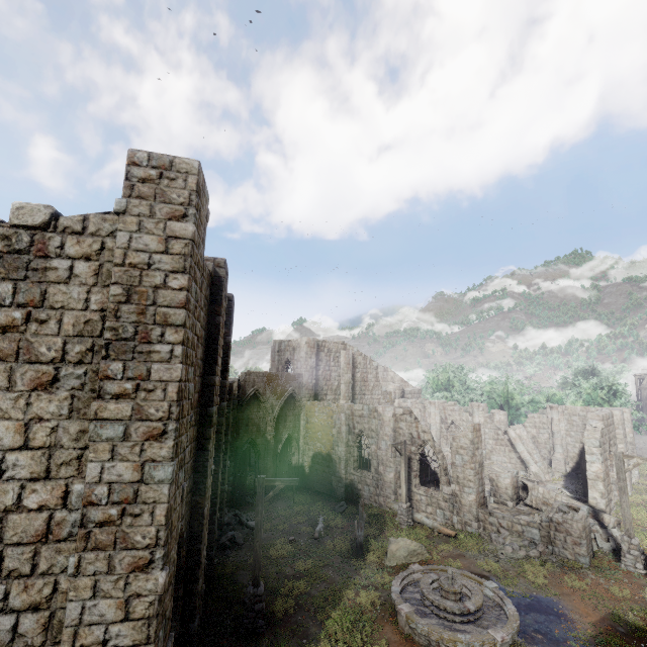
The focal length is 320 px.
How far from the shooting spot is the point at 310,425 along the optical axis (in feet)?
94.7

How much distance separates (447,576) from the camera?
1180 centimetres

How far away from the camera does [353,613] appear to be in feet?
37.8

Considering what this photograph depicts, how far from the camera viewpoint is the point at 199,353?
31.5 feet

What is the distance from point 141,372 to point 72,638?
3964 mm

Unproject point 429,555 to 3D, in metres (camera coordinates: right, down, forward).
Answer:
(4.95, 10.86, 15.15)

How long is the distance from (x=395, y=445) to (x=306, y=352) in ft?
44.5

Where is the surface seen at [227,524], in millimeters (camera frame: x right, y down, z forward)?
(-5560, 11679, 18828)

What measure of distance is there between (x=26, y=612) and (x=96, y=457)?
2.43 m

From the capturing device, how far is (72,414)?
18.2 ft

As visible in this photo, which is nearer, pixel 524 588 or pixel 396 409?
pixel 524 588

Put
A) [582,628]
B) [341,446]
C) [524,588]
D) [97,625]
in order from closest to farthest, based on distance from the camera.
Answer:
1. [97,625]
2. [582,628]
3. [524,588]
4. [341,446]

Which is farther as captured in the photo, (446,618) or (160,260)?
(446,618)

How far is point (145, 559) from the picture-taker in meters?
5.19

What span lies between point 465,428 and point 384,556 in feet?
26.2

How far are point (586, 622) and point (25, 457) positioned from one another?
16733 mm

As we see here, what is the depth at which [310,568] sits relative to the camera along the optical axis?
14.4 meters

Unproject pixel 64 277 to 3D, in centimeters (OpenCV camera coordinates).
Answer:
(-469, -83, 585)

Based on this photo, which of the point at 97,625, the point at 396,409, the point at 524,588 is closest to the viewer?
the point at 97,625

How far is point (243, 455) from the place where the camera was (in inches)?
966

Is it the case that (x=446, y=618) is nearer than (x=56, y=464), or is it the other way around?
(x=56, y=464)

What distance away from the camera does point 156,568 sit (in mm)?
5191

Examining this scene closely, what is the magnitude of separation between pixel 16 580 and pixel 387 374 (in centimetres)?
4424
